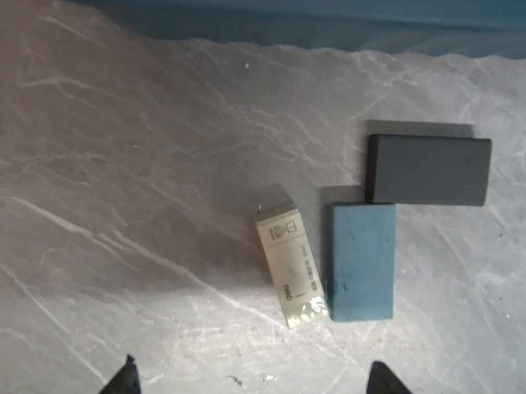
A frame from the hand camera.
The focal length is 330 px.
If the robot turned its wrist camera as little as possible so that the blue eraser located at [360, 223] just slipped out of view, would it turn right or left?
left
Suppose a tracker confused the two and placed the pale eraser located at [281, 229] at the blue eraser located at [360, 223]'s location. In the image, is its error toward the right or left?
right
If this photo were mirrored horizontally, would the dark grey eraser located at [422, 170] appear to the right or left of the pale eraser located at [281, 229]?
left
